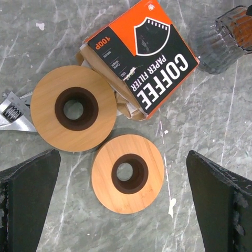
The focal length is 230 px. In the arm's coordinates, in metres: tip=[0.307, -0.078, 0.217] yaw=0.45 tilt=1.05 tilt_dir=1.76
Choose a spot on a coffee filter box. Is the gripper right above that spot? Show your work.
Coffee filter box: at (142, 58)
Where the gripper would land: (72, 152)
Offset right in the image ≈ 0.088 m
Offset up in the image ≈ 0.138 m
Image right, in the arm's axes = (cos(yaw), sin(yaw)) = (cos(0.45), sin(0.45)) = (0.900, 0.435)
Image up, in the arm's axes = (-sin(yaw), cos(yaw)) = (-0.435, 0.900)
Move = offset right · image right + offset up · image up = 0.088 · (0.900, 0.435) + 0.138 · (-0.435, 0.900) = (0.019, 0.162) m
New position = tip + move = (0.307, -0.078) + (0.019, 0.162) = (0.326, 0.084) m
Length of the move = √(0.019² + 0.162²) = 0.163 m
Lined up (within 0.02 m)? 0.163 ≥ 0.02, so no
